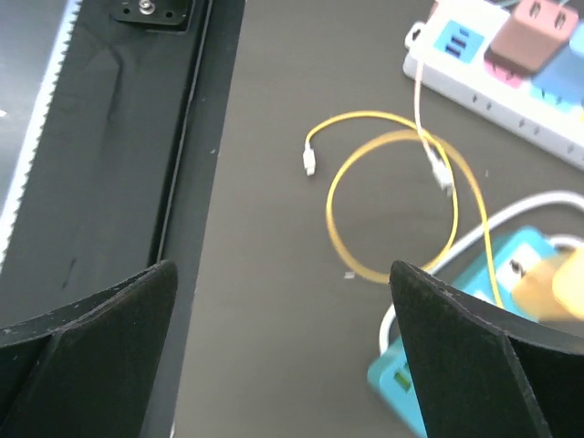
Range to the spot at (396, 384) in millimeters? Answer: around 225 mm
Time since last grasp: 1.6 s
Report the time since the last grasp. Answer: 1.6 s
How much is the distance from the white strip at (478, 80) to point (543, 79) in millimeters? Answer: around 45 mm
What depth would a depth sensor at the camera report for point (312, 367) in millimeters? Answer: around 264 mm
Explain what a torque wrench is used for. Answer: A torque wrench is used to tighten a bolt or nut to a set torque.
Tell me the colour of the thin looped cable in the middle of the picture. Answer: The thin looped cable is yellow.
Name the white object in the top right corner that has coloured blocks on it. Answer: A power strip
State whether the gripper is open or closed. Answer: Open
